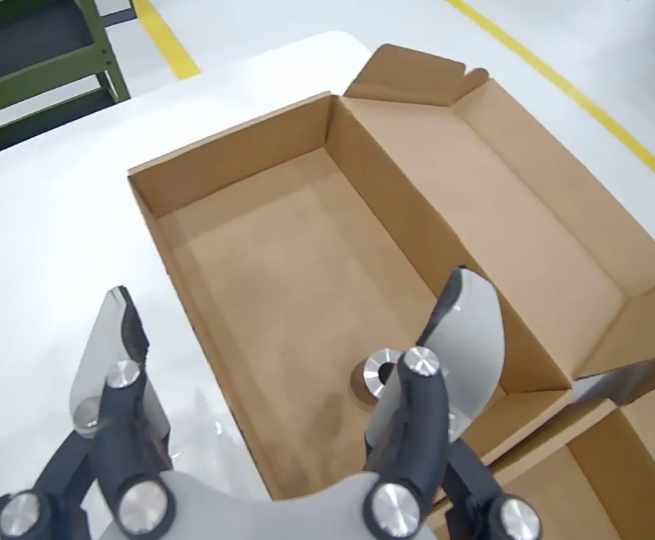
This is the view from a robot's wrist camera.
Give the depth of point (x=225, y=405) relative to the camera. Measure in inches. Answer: Approx. 10.4 inches
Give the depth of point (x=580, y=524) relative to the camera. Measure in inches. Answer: Approx. 10.2 inches
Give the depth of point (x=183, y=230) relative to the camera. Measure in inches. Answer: Approx. 12.5 inches
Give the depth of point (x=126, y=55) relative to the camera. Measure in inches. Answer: Approx. 52.6 inches
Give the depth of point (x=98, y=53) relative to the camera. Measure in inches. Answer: Approx. 25.3 inches
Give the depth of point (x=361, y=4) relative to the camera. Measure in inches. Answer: Approx. 63.4 inches
